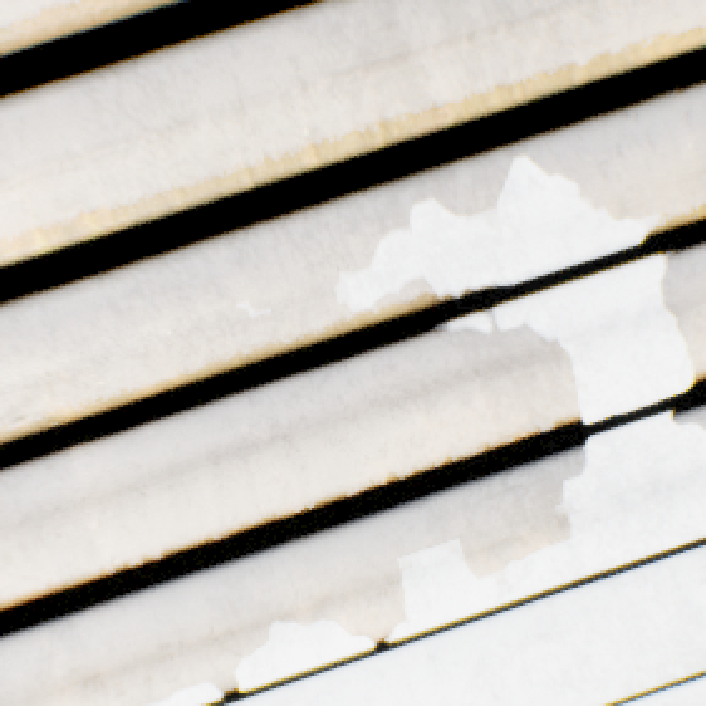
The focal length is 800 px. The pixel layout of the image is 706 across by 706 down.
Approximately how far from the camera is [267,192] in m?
1.10

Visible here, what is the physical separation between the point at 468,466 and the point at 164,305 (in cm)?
49

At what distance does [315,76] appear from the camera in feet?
3.57

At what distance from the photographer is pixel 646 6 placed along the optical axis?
3.71ft

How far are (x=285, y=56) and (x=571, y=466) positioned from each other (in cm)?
70

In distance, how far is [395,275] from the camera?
1.13 m

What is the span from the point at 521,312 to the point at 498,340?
0.05m

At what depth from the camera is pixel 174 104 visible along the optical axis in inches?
42.1

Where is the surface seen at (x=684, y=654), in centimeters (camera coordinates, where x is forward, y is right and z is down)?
(127, 54, 49)

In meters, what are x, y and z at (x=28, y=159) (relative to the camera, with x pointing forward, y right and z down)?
(1.06, -0.42, -0.24)

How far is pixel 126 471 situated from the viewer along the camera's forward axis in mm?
1119

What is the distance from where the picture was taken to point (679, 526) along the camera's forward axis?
124 centimetres

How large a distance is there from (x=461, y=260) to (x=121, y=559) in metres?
0.64

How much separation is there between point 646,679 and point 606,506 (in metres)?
0.31

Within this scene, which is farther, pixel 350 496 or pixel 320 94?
pixel 350 496

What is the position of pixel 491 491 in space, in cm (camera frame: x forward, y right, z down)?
(119, 21, 21)

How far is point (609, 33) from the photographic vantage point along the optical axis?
44.4 inches

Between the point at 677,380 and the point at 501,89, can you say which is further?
the point at 677,380

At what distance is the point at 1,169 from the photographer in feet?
3.45

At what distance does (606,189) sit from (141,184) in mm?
634
